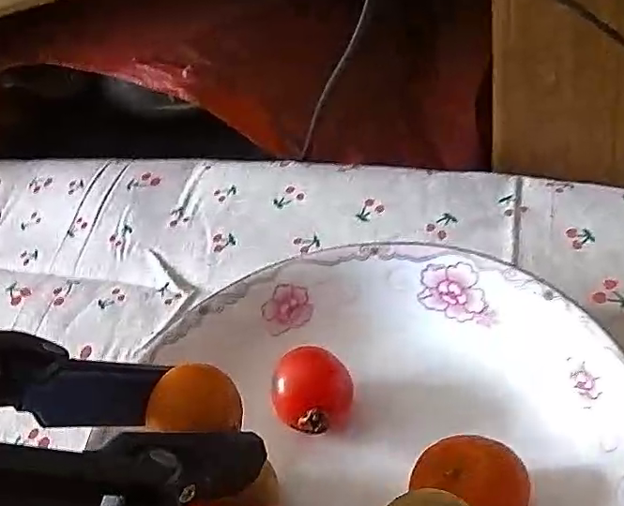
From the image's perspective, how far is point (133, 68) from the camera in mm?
395

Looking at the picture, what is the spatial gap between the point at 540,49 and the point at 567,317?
0.404 feet

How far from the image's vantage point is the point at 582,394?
0.674 feet

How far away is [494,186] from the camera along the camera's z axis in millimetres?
305

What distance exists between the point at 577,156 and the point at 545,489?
0.162 metres

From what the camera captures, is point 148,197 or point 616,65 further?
point 148,197

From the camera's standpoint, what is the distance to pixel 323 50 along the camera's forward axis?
1.335 feet

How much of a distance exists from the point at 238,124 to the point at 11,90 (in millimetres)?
194

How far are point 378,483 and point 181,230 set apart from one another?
0.169 metres

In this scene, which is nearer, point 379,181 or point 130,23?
point 379,181

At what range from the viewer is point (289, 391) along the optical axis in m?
0.226

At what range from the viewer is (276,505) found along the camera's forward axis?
8.45 inches

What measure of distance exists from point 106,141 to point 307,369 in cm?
30.3

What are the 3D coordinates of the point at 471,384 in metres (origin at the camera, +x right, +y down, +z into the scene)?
(0.055, 0.045, 0.233)

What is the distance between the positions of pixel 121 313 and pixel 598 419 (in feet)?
0.688

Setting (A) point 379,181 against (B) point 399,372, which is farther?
(A) point 379,181

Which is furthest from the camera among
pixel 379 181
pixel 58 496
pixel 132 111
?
pixel 132 111

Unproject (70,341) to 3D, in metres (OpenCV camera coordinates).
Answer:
(-0.112, 0.037, 0.306)

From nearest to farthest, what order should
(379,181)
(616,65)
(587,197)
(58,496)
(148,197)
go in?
(58,496)
(616,65)
(587,197)
(379,181)
(148,197)

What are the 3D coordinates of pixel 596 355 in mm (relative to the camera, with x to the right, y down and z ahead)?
(89, 31, 205)

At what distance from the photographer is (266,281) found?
0.860 feet

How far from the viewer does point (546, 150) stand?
303mm

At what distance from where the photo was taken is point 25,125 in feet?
1.538
